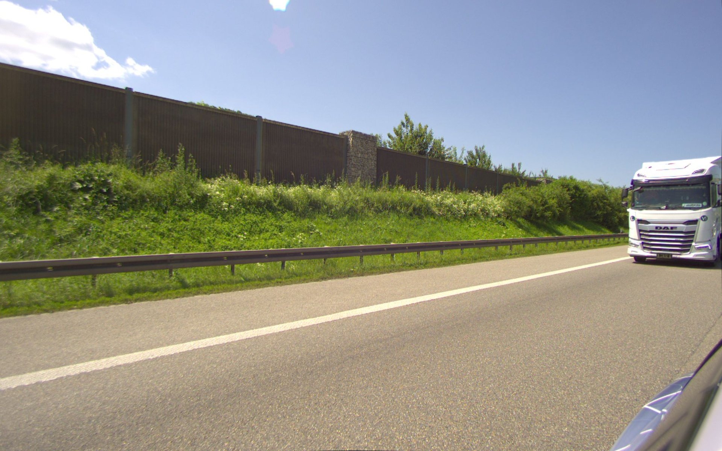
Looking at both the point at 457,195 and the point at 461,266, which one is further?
the point at 457,195

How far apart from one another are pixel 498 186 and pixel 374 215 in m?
18.1

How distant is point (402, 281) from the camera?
9.03m

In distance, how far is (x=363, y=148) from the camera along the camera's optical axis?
2026 centimetres

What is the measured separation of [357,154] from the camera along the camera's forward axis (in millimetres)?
19895

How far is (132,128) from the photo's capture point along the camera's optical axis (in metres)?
13.2

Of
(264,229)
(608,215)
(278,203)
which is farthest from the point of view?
(608,215)

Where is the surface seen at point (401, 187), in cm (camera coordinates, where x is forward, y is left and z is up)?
(2086, -250, 181)

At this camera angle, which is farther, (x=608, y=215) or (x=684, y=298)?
(x=608, y=215)

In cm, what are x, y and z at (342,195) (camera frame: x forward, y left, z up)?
(1671, 63, 109)

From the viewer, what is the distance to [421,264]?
1202cm

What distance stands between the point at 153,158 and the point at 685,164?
19205 mm

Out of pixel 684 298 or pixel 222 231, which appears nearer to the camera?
pixel 684 298

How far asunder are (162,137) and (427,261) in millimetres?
10551

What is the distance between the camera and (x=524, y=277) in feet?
32.2

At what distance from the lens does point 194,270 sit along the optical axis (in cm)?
954

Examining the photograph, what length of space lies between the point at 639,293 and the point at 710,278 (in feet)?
13.6

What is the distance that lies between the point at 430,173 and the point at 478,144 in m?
13.2

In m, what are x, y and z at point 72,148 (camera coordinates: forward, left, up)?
(12.05, 9.17, 2.26)

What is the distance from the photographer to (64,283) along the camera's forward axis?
6657 millimetres

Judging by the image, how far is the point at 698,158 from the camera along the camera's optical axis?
14149mm

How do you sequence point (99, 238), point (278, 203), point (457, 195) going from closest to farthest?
point (99, 238) < point (278, 203) < point (457, 195)

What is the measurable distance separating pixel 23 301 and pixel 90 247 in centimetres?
369
